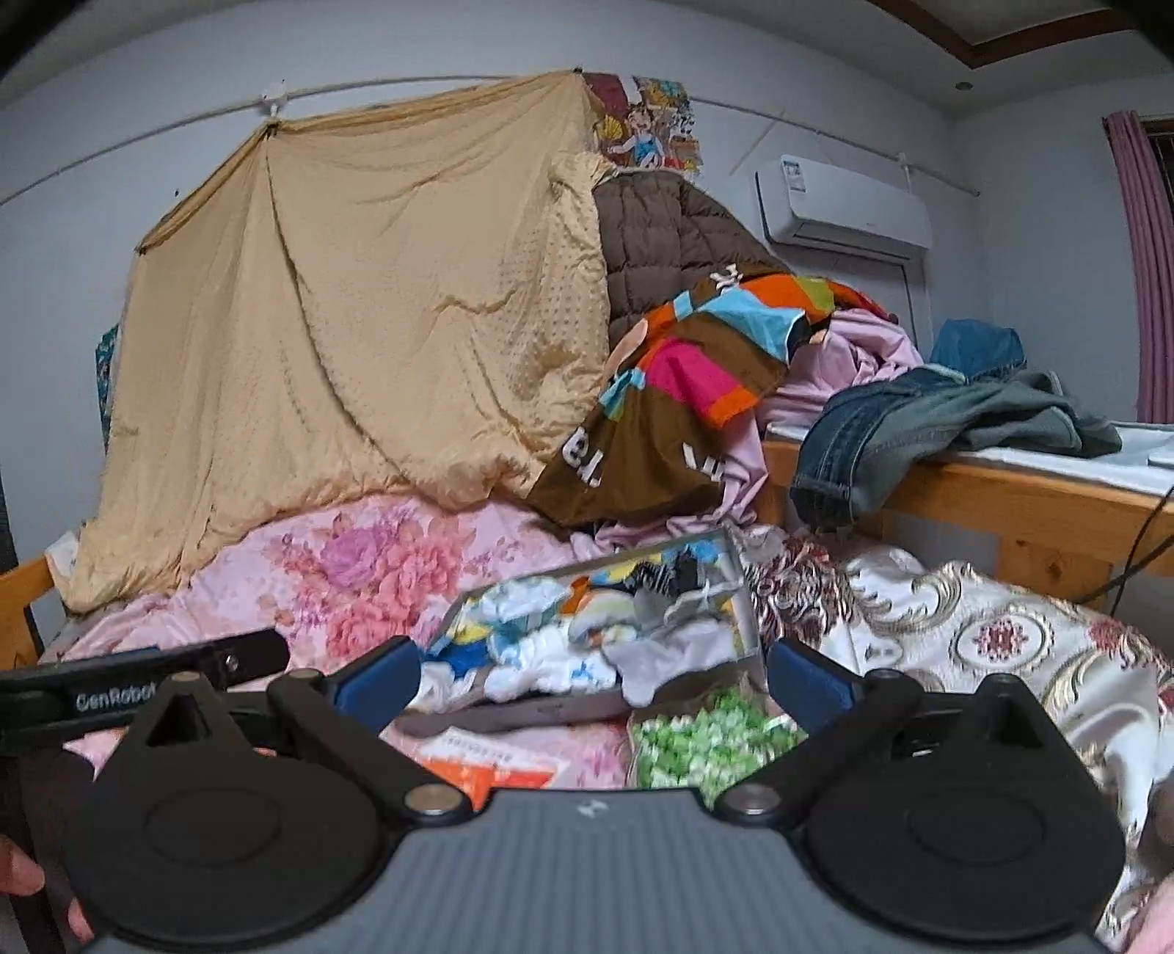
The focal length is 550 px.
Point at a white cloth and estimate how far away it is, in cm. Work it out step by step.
Location: (682, 649)
Edges: (620, 678), (731, 628)
Apparent size = sqrt((731 - 620)^2 + (678 - 628)^2) = 122 px
True size: about 10.0 cm
Depth = focal length * true size / apparent size = 550 * 10.0 / 122 = 45.1 cm
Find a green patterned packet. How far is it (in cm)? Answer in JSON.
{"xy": [704, 741], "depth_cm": 35.5}
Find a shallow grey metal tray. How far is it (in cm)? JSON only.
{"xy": [513, 711], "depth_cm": 44.9}
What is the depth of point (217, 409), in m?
0.90
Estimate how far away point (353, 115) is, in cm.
107.8
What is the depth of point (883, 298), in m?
1.85
